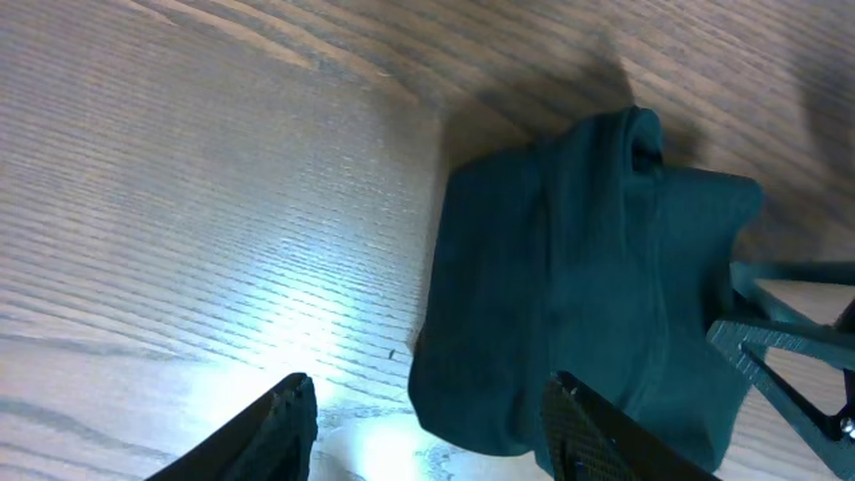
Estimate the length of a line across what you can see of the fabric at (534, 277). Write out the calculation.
Actual size ≈ 15.1 cm
Edges: (434, 258), (719, 313)
Size in the image = √((719 - 434)² + (313 - 258)²) = 290 px
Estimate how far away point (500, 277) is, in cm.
22.1
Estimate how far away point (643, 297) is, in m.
0.21
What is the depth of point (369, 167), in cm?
25.2
